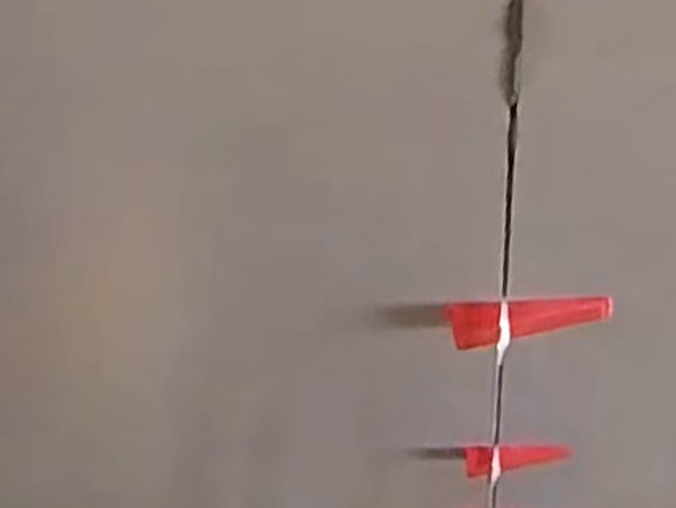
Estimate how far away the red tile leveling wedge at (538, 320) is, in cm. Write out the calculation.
Endpoints: (446, 323), (612, 314)
True span ≈ 7.5 cm
Apparent span = sqrt((612 - 446)^2 + (323 - 314)^2) = 166 px
Focal length ≈ 940 px
Distance = focal length * true span / apparent span = 940 * 7.5 / 166 = 42.5 cm
